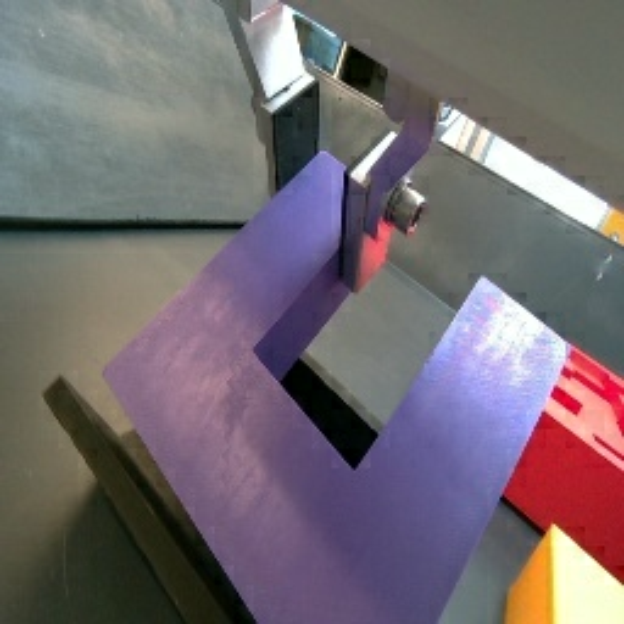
What's the depth to the spot at (152, 276) (centimetres)?
~25.9 cm
What's the depth to the spot at (249, 457) (centimetres)?
~14.5 cm
What's the depth to the spot at (574, 408) (centimetres)?
~27.3 cm
What's the depth to the spot at (259, 262) (centimetres)?
~18.5 cm
What's the depth to the spot at (174, 35) (centimetres)?
~36.7 cm
What's the depth to the spot at (496, 513) (centimetres)?
~23.3 cm
Camera distance of the spot at (101, 503) (centimetres)?
~13.5 cm
What is the distance between the spot at (152, 276) and the spot at (249, 457), measured point to point (centimetres)?
~15.3 cm
